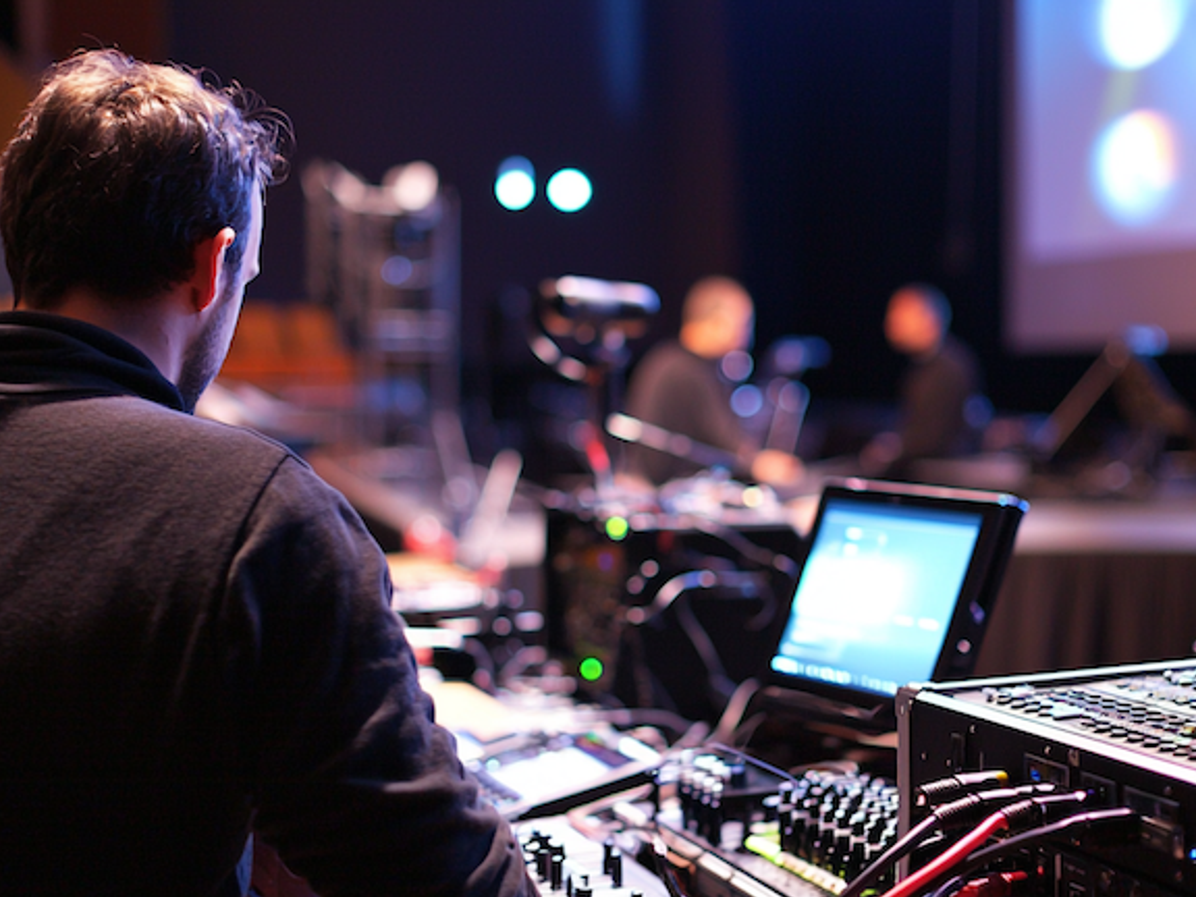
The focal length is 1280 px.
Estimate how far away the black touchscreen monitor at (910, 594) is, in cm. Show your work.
Endpoints: (931, 486), (862, 707)
True span ≈ 27.0 cm
Span in the image = √((931 − 862)² + (707 − 486)²) = 232 px
Distance from the camera = focal length × true span ÷ span in the image = 1280 × 27.0 ÷ 232 = 149.0 cm
